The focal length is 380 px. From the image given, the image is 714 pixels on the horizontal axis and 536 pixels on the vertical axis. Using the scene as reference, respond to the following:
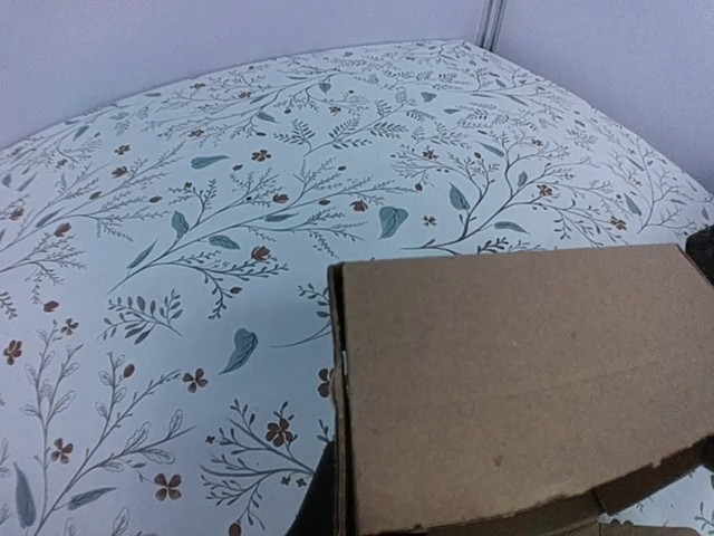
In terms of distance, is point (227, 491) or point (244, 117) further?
point (244, 117)

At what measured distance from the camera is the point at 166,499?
13.0cm

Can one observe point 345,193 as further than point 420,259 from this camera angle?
Yes

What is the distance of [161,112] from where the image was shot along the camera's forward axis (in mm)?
352

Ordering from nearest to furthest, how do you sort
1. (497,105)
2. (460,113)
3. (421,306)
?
(421,306) → (460,113) → (497,105)

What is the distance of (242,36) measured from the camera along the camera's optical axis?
424mm

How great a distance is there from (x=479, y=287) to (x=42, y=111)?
1.668 feet

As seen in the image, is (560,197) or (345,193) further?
(560,197)

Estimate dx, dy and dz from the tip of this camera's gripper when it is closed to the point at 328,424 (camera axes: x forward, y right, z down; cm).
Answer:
(7.0, -1.2, 2.1)

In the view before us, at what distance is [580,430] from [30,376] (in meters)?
0.248

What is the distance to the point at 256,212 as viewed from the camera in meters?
0.252

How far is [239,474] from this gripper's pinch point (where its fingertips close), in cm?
8.1

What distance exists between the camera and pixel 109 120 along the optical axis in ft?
1.131

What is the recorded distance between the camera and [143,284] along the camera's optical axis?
206mm

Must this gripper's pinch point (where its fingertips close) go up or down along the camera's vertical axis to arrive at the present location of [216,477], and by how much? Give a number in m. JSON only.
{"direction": "down", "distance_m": 0.041}

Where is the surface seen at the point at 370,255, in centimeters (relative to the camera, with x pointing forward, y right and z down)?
(23.3, 1.0, -0.5)

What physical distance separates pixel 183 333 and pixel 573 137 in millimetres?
438

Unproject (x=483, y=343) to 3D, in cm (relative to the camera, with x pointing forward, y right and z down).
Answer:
(6.8, 2.4, 1.5)

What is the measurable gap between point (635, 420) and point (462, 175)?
0.882 feet

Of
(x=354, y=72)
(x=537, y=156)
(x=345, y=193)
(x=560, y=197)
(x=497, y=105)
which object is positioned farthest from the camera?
(x=354, y=72)

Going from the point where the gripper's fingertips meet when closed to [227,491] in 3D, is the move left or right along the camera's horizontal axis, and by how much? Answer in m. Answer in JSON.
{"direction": "left", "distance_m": 0.055}

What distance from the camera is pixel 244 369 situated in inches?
6.98

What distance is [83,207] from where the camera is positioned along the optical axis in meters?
0.248

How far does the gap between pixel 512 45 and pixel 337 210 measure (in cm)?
60.1

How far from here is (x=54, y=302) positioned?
190mm

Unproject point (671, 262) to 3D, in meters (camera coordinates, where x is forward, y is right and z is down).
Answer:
(0.085, 0.092, 0.000)

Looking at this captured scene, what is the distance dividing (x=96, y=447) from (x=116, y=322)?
0.073m
